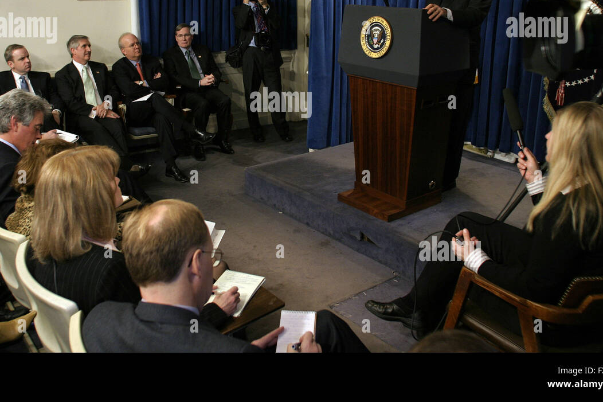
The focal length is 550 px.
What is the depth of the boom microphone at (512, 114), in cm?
217.4
